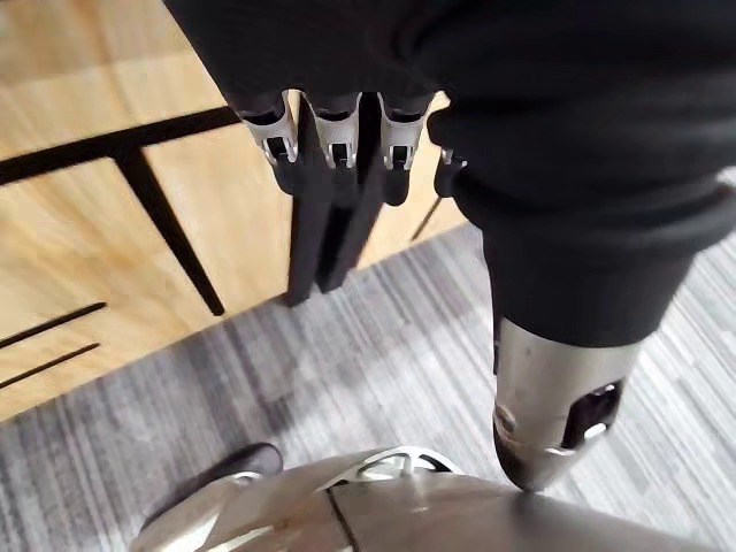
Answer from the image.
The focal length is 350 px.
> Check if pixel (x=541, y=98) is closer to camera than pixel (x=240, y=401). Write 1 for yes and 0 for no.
1
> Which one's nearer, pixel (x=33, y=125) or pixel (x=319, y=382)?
pixel (x=33, y=125)
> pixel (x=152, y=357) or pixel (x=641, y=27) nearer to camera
pixel (x=641, y=27)
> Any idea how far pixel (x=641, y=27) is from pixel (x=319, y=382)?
65.9 centimeters
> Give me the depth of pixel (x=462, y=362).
73.9 centimeters
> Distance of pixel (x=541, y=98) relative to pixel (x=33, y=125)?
22.1 centimeters
